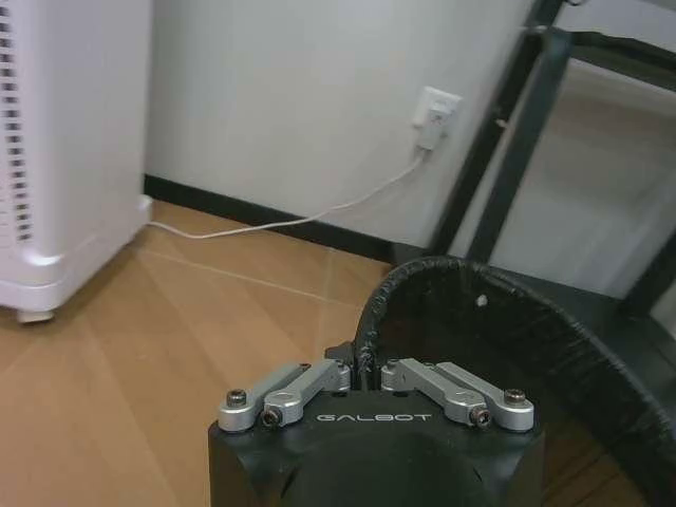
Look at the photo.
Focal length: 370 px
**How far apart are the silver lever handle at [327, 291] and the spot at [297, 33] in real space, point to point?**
I can't find the silver lever handle in this picture.

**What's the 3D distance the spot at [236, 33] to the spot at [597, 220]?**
~82.7cm

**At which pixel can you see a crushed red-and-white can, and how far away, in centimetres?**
The camera can't see the crushed red-and-white can from here.

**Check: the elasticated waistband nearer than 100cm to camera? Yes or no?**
This image doesn't seem to have an elasticated waistband in it.

